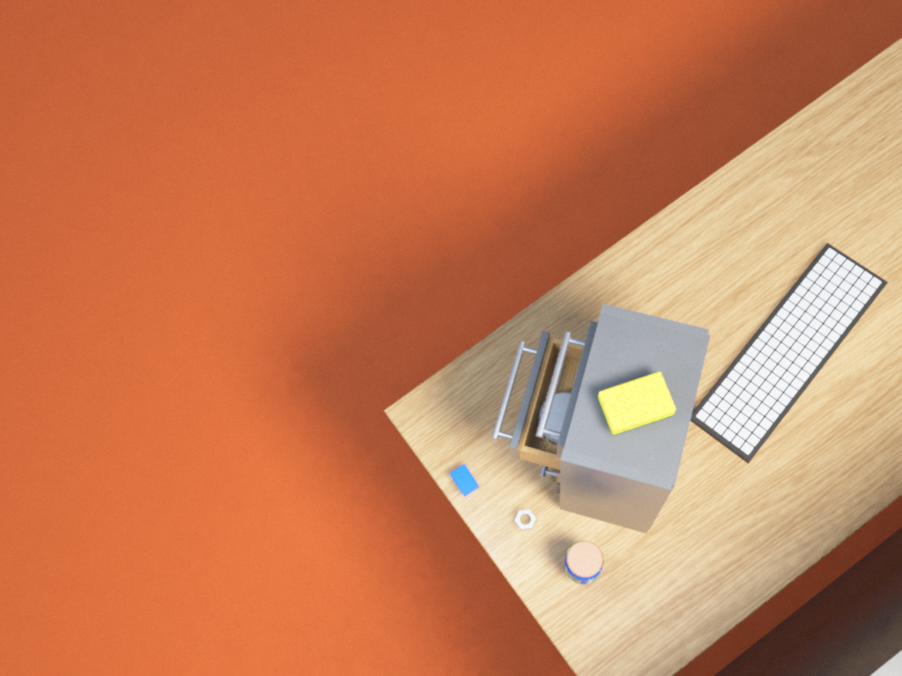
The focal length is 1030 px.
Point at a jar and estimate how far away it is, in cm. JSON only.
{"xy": [584, 562], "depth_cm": 168.3}
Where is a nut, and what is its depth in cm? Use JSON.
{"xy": [521, 515], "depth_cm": 180.8}
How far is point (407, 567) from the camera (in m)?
2.654
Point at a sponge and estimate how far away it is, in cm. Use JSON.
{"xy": [636, 403], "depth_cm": 141.3}
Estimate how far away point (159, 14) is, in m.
3.301
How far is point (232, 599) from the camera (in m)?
2.671
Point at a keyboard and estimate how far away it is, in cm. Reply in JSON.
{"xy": [787, 352], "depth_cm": 186.0}
